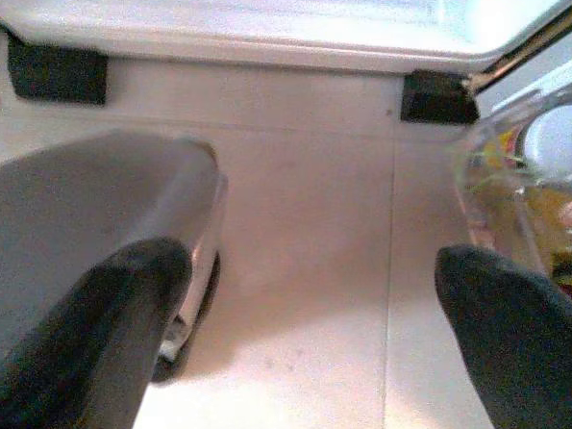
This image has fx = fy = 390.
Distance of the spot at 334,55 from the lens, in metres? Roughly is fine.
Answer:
It's about 0.52 metres away.
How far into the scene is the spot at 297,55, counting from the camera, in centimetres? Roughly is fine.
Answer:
It's 53 centimetres away.
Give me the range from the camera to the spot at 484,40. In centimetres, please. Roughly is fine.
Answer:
That's 45 centimetres.
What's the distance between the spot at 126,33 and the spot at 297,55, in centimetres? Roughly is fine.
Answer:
That's roughly 22 centimetres.
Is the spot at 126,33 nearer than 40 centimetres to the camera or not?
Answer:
no
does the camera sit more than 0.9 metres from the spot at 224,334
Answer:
no
